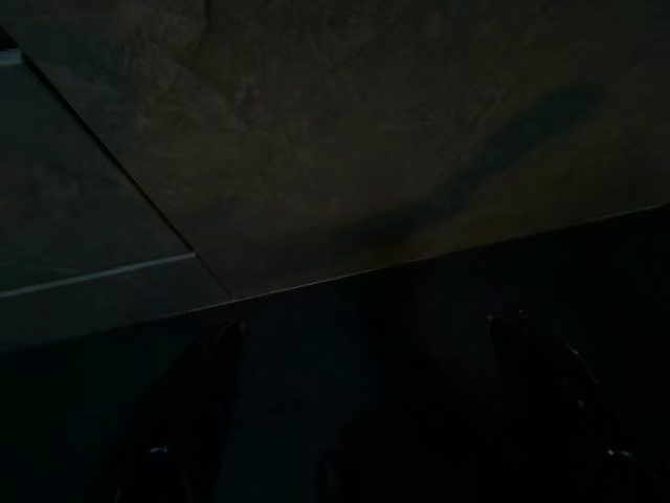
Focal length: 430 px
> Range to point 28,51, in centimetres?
About 15.7 cm.
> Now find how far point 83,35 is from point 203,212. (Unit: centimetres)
Roughly 17.6 cm.
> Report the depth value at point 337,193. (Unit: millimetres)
Approximately 352 mm.
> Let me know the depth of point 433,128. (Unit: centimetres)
28.4 cm from the camera.
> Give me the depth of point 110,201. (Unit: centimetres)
27.3 cm, roughly.
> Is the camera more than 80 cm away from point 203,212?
No
